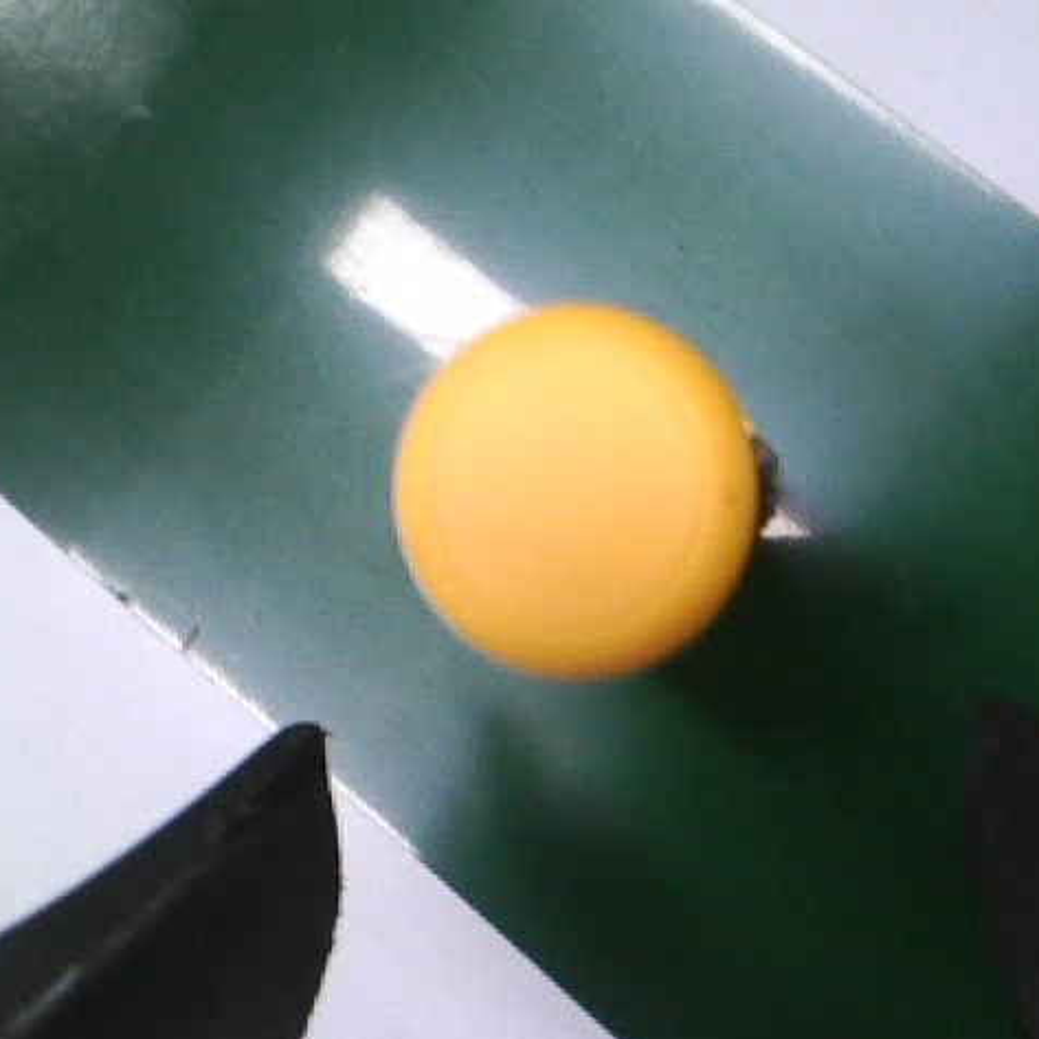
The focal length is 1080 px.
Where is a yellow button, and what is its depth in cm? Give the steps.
Location: (576, 484)
Edges: (575, 306), (575, 677)
Apparent span = 677 − 306 = 371 px
True span ≈ 3.6 cm
Distance from the camera = focal length × true span / apparent span = 1080 × 3.6 / 371 = 10.5 cm
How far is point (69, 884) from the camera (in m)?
0.263
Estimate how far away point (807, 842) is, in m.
0.176
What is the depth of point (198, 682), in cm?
26.4
